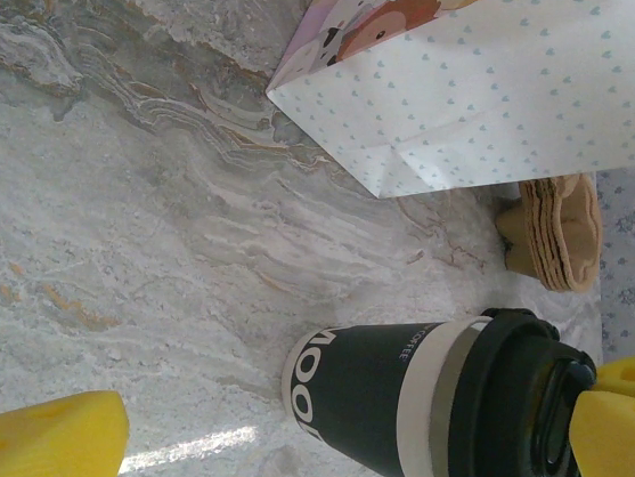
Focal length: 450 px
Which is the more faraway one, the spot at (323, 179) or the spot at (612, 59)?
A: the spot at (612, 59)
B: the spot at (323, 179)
B
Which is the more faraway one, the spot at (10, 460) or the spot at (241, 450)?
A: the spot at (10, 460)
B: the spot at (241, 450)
B
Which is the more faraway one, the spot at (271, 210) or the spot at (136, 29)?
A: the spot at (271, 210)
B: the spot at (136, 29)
A
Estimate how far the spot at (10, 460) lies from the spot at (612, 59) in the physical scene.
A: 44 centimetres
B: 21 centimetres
B
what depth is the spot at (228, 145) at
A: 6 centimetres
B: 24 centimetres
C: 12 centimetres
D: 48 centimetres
B
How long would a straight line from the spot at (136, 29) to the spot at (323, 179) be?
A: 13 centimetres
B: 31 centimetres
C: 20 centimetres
A
